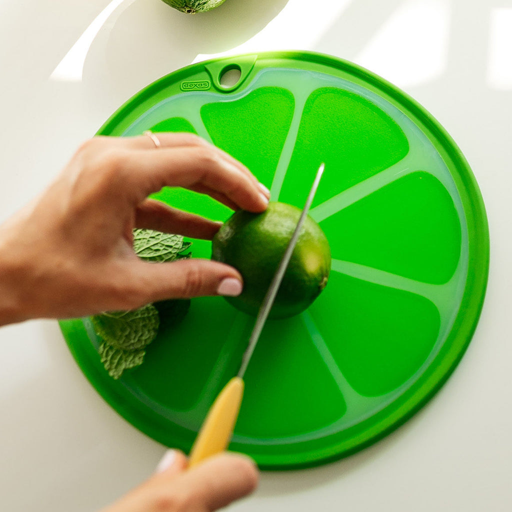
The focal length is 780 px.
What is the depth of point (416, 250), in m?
0.47
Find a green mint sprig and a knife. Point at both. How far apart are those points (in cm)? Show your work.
Green mint sprig: at (143, 319), depth: about 45.7 cm
Knife: at (233, 388), depth: about 35.2 cm
Offset across the image: about 6.1 cm
Depth offset = 45.7 - 35.2 = 10.5 cm
Total distance = sqrt(offset across the image^2 + depth offset^2) = sqrt(6.1^2 + 10.5^2) = 12.1 cm
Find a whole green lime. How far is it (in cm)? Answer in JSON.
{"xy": [267, 255], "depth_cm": 41.3}
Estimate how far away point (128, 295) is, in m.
0.40
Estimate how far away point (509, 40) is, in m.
0.50
